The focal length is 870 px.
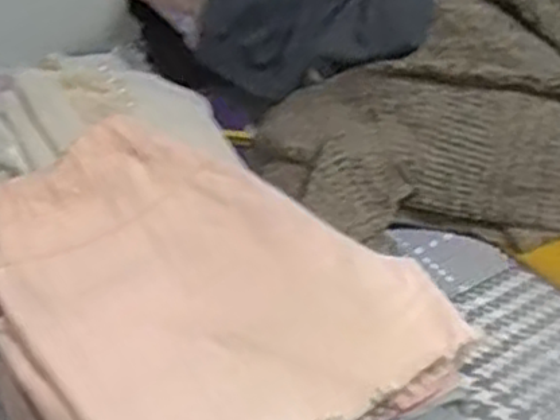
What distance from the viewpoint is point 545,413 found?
699mm

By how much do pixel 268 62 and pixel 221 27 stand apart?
0.077m

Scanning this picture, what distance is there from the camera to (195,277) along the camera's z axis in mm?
678

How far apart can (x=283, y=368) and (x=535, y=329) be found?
295 mm

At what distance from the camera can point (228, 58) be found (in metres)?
1.111

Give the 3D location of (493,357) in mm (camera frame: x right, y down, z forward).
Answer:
(192, 133, 759)

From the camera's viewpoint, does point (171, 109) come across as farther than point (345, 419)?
Yes

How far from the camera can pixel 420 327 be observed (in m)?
0.620

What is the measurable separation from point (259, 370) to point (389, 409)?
0.096 meters

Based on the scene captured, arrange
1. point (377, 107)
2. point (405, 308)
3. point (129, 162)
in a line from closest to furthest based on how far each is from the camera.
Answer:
1. point (405, 308)
2. point (129, 162)
3. point (377, 107)

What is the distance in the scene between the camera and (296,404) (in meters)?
0.579

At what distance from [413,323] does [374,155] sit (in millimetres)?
294

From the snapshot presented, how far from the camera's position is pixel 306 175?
36.25 inches

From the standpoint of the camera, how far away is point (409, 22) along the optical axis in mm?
958

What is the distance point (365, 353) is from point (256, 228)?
0.508 ft

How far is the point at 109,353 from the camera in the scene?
62.6 centimetres

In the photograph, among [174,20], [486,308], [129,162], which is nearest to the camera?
[129,162]

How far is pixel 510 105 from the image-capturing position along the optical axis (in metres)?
0.869

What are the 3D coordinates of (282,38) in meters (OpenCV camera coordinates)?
(0.004, -0.210, 1.084)

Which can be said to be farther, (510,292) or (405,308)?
(510,292)

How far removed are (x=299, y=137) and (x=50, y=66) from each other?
0.265 meters

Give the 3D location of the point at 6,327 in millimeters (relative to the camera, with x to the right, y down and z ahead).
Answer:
(-191, 84, 637)

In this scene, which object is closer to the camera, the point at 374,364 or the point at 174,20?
the point at 374,364
